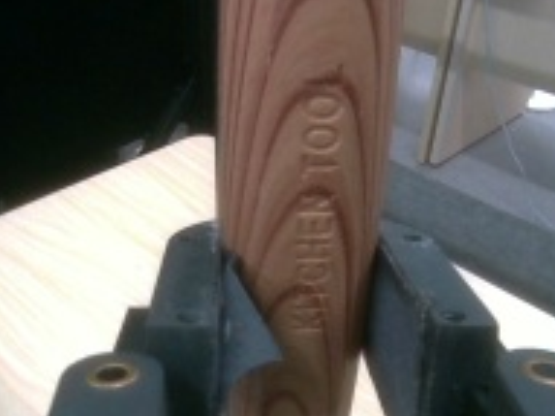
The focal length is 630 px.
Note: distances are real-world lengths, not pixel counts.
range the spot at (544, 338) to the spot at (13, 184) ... 122.4 centimeters.
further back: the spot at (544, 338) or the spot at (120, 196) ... The spot at (120, 196).
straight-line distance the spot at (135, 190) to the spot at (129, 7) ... 96.2 centimeters.
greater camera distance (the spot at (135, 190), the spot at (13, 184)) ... The spot at (13, 184).
